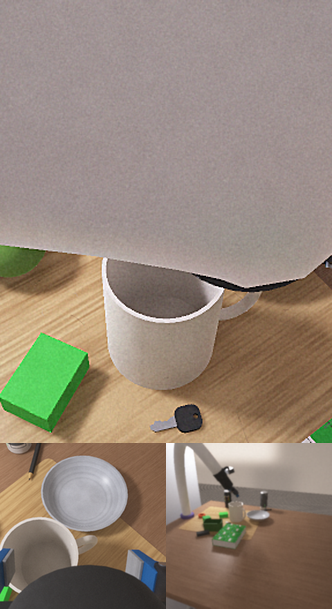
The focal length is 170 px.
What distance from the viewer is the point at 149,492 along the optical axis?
0.362m

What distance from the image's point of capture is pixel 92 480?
1.145ft

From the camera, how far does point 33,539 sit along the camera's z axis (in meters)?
0.264

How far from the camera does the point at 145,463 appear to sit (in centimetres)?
38.6

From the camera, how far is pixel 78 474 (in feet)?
1.136

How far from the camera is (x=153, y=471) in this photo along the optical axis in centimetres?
38.1

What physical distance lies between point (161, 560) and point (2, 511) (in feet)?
0.979

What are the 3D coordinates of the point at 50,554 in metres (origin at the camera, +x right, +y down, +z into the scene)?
(-0.057, 0.049, 0.291)

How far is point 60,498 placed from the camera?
1.085ft

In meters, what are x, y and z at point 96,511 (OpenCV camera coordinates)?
(0.025, -0.027, 0.329)

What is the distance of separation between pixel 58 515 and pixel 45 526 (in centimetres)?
8.0

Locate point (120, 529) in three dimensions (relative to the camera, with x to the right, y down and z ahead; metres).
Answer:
(0.067, 0.006, 0.326)

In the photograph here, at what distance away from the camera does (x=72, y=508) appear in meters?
0.326

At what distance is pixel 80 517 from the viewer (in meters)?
0.321
